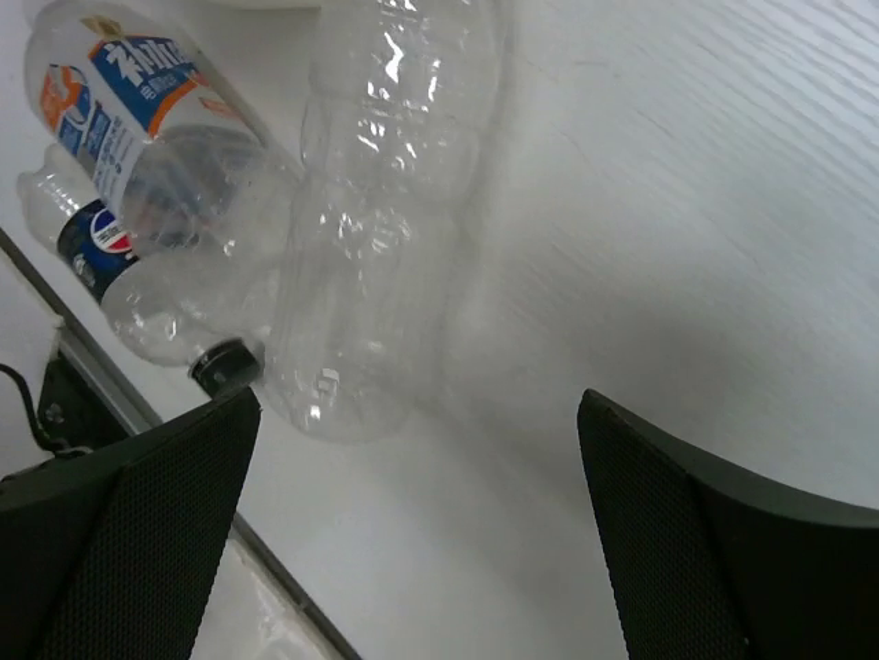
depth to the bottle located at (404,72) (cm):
21.3
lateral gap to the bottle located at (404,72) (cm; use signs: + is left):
0.9
